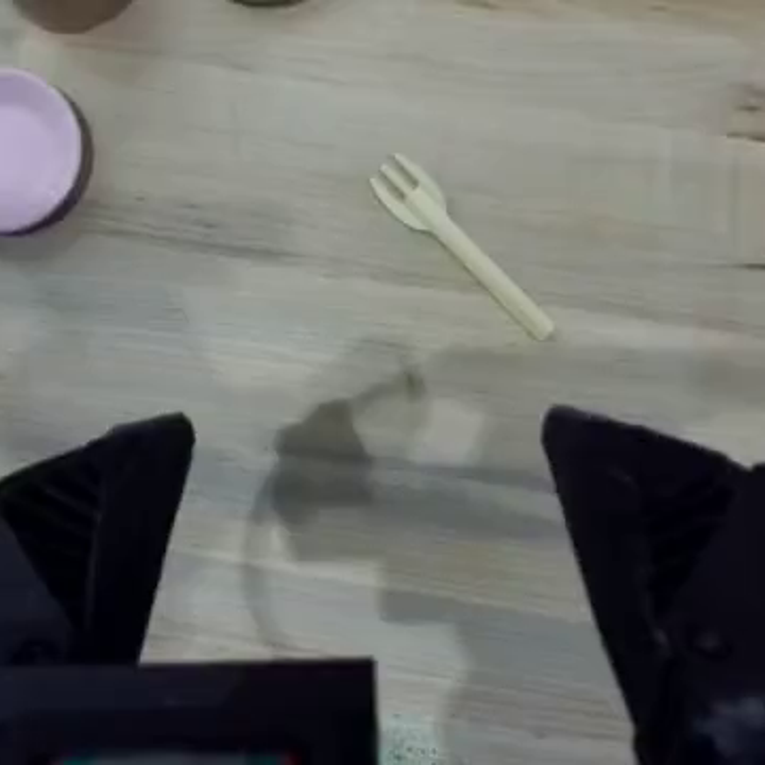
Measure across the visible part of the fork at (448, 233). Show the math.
True span ~ 11.2 cm
Opposite edges: (381, 166), (550, 334)
Apparent span = sqrt((550 - 381)**2 + (334 - 166)**2) = 238 px
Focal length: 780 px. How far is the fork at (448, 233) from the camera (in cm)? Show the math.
Depth = focal length * true span / apparent span = 780 * 11.2 / 238 = 36.7 cm
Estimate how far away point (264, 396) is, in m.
0.373
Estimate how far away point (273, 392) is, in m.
0.373
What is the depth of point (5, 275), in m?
0.380
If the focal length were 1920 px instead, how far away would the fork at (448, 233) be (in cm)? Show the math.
Depth = focal length * true span / apparent span = 1920 * 11.2 / 238 = 90.4 cm
